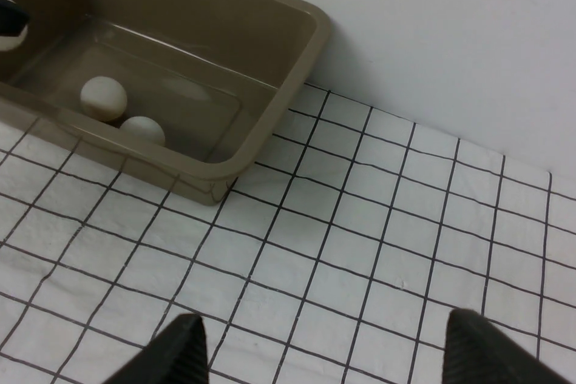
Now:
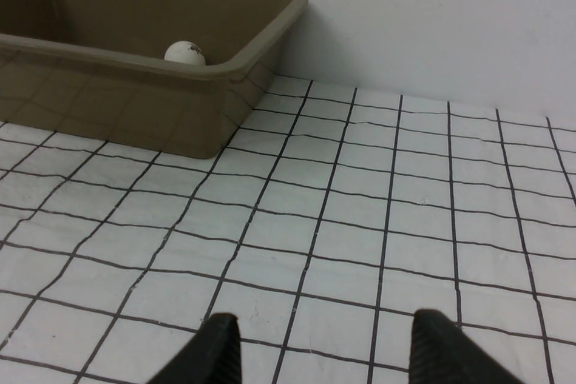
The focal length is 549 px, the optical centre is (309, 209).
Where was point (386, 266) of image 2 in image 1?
[350, 366]
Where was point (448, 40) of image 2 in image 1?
[471, 89]
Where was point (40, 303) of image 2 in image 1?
[59, 382]
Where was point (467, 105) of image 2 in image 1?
[476, 146]
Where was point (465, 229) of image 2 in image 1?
[430, 326]
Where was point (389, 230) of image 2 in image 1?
[363, 319]
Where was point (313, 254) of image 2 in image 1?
[290, 344]
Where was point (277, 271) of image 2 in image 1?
[256, 362]
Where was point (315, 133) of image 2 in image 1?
[319, 176]
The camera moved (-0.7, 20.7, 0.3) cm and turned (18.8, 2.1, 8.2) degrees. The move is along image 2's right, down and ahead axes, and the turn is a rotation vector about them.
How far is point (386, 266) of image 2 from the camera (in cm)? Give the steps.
In image 1: (350, 366)
Lens distortion: small
Without the rotation = (350, 366) rotated by (-18.8, -2.1, -8.2) degrees = (375, 580)
Disparity in y = 580 − 266 = 314 px
Pixels from centre = 580 − 209 = 371 px
Depth = (focal length × move down − pixels from centre × move ahead) ÷ disparity = (549 × 20.7 − 371 × 0.3) ÷ 314 = (11364.3 − 111.3) ÷ 314 = 11253 ÷ 314 = 35.8 cm
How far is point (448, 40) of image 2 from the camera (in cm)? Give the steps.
In image 1: (471, 89)
Lens distortion: small
Without the rotation = (471, 89) rotated by (-18.8, -2.1, -8.2) degrees = (440, 251)
Disparity in y = 251 − 40 = 211 px
Pixels from centre = 251 − 209 = 42 px
Depth = (focal length × move down − pixels from centre × move ahead) ÷ disparity = (549 × 20.7 − 42 × 0.3) ÷ 211 = (11364.3 − 12.6) ÷ 211 = 11351.7 ÷ 211 = 53.8 cm
